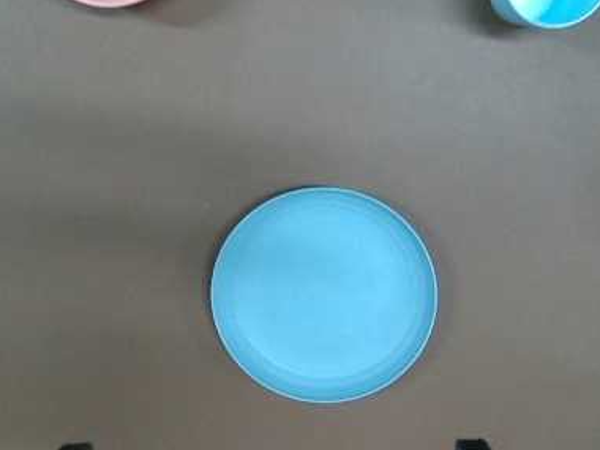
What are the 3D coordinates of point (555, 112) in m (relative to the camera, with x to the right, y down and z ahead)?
(0.219, -0.096, 0.517)

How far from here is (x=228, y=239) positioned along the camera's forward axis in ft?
1.789

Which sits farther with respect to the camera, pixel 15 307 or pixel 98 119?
pixel 15 307

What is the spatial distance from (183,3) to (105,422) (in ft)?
1.319

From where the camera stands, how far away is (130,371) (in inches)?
23.29

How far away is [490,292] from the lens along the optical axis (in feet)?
1.816

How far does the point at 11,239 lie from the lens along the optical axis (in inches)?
22.49

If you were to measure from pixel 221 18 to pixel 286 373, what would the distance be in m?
0.323

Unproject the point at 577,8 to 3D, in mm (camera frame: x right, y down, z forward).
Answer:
(207, -161, 448)

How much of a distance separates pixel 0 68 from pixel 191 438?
38.5 centimetres

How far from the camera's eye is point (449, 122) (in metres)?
0.525

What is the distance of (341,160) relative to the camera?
0.538 meters

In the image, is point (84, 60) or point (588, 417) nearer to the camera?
point (84, 60)

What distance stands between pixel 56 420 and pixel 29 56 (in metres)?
0.348

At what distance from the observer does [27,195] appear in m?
0.562

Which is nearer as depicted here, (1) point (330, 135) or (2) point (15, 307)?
(1) point (330, 135)

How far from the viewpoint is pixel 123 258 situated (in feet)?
1.865

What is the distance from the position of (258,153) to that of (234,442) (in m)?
0.284

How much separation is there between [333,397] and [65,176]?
318 millimetres

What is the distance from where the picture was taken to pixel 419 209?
542 millimetres

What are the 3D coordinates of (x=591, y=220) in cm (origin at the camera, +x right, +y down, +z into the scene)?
(25.9, -0.4, 53.4)
